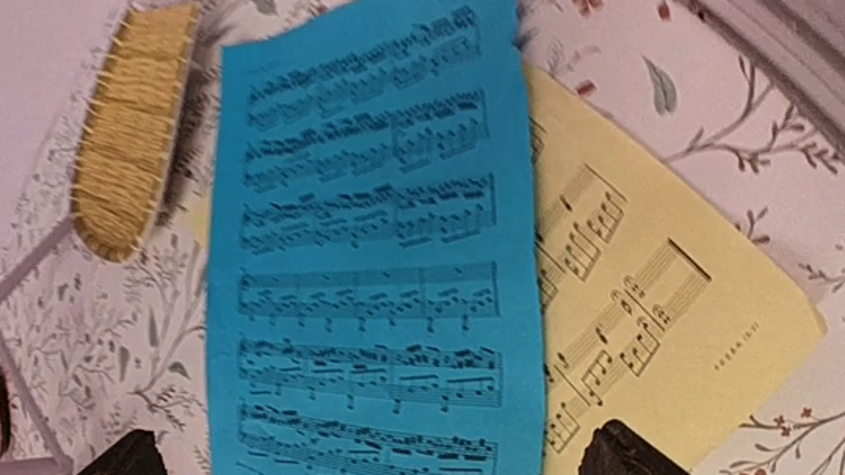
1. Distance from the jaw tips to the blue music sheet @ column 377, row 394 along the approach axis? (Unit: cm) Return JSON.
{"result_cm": 12.0}
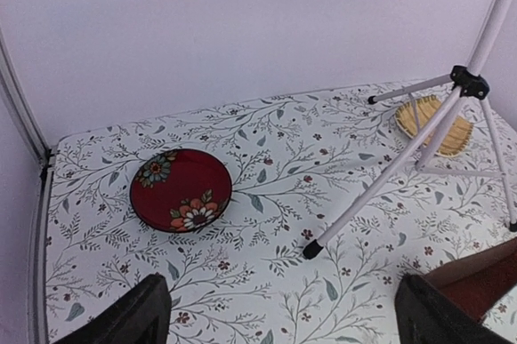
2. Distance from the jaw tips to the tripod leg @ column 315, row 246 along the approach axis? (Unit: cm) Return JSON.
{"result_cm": 22.8}
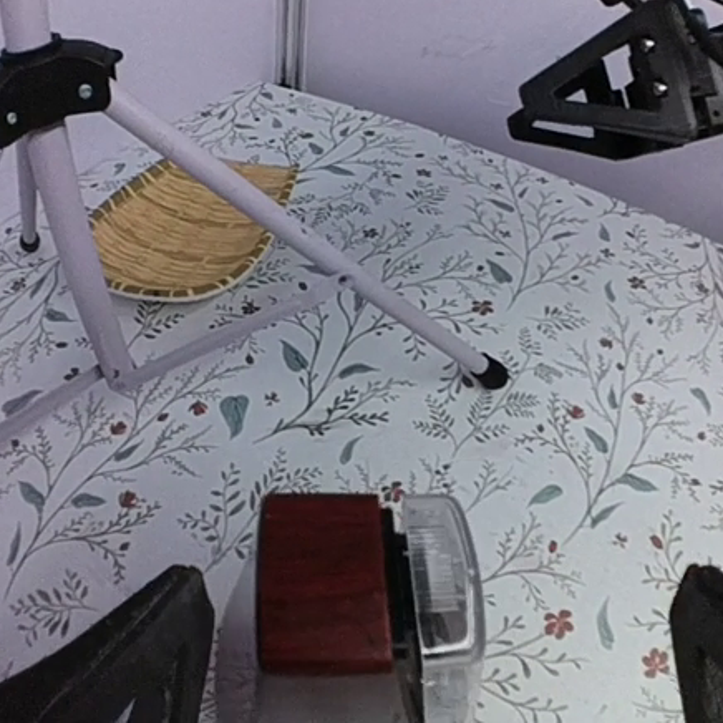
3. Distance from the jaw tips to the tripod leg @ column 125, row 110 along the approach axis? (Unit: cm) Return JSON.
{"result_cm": 14.2}
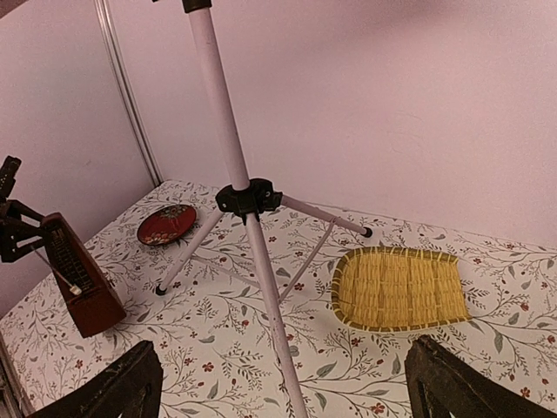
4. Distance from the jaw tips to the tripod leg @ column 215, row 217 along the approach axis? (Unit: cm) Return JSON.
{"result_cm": 23.9}
